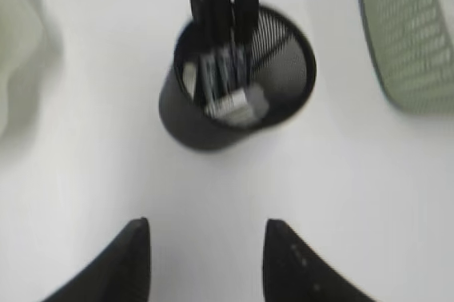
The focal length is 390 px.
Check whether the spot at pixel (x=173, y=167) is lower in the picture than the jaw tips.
no

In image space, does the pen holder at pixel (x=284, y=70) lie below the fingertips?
no

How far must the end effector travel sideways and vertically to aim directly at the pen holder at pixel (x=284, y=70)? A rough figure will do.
0.05 metres to the right and 0.03 metres up

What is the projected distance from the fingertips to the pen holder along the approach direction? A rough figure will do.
0.14 metres

